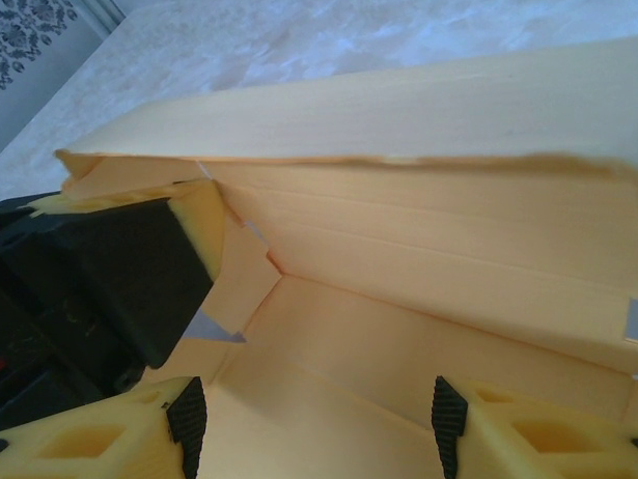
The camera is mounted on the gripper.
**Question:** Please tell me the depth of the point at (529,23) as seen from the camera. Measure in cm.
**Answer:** 23.6cm

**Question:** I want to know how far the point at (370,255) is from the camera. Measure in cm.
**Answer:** 14.2cm

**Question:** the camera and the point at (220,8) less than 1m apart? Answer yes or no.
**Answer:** Yes

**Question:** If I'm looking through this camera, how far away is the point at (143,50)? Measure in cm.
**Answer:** 49.9cm

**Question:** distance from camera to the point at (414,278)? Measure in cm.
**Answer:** 14.1cm

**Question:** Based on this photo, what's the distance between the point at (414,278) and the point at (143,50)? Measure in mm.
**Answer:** 501mm

